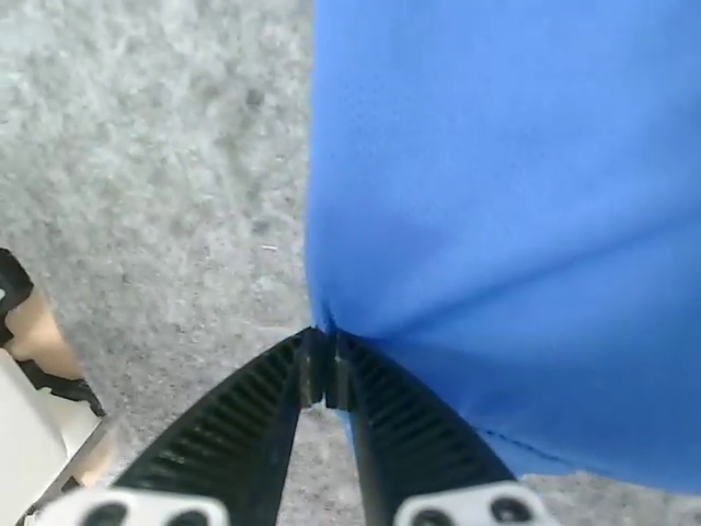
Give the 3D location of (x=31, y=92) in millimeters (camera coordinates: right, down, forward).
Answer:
(-82, -43, 123)

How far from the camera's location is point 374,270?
4.70 inches

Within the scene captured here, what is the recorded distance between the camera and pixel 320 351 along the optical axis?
5.04 inches

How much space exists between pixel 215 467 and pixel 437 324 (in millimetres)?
61

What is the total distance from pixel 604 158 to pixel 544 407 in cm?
6.4

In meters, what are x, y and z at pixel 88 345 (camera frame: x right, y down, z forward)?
(-0.088, 0.027, 0.161)

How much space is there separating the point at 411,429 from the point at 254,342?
0.07 metres

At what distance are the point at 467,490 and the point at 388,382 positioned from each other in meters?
0.03

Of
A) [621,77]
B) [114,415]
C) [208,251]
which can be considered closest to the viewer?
[621,77]

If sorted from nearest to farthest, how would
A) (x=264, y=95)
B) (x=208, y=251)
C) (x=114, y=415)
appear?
(x=264, y=95)
(x=208, y=251)
(x=114, y=415)

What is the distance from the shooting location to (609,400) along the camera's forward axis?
0.12 meters

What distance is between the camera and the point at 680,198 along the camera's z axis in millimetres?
98

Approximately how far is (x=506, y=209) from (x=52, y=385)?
165 mm

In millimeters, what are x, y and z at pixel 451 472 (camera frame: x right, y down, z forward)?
(16, 36, 85)

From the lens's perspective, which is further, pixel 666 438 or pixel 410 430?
pixel 666 438

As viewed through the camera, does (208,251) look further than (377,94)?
Yes

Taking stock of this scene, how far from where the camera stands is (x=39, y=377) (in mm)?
176

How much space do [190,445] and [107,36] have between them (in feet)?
0.30

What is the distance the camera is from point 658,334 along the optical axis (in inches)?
4.38

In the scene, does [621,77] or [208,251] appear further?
[208,251]

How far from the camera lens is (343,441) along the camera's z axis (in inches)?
6.33

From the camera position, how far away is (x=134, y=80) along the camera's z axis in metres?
0.12

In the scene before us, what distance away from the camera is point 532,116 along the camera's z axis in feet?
0.32
